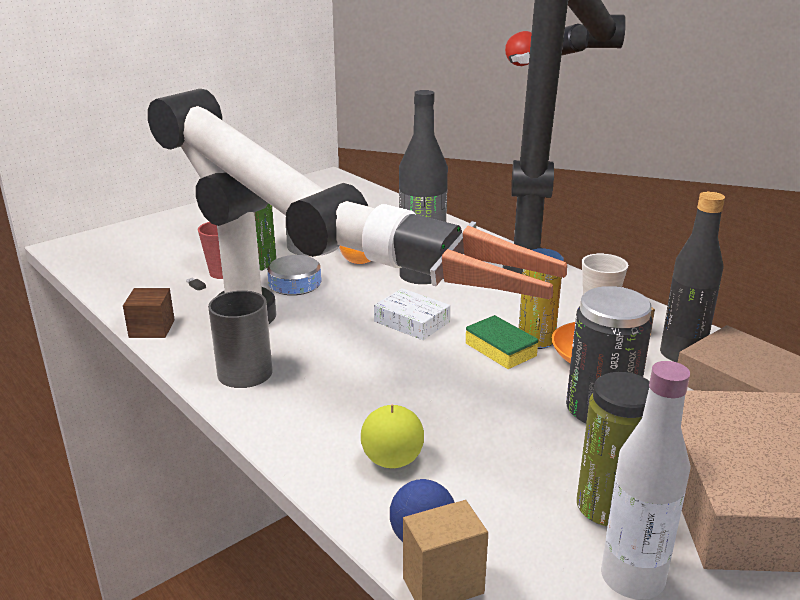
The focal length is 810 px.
Q: How far from the camera would you say the point at (493, 541) is? I need it in millimetres.
A: 808 millimetres
Q: Give me the depth of the box located at (740, 364). I need it in millimetres.
A: 1012 millimetres
Q: I want to know how far the block located at (148, 313) is from the camera. I need it in millimetres.
A: 1141 millimetres
Q: How far is it from the block located at (148, 313) over to the mug located at (241, 338)? I need it in millimetres.
A: 204 millimetres
Q: How much distance separates the camera from the mug located at (241, 338)? I need it in millimetres.
A: 1013 millimetres
Q: Identify whichever of the point at (620, 363) and the sponge located at (501, 341) lies farther from the camera.
A: the sponge located at (501, 341)
Q: What's the camera depth reading for the point at (589, 326)? I need it in millimetres.
A: 919 millimetres
Q: Is the point at (376, 41) less than 2500 millimetres from the camera?
A: no
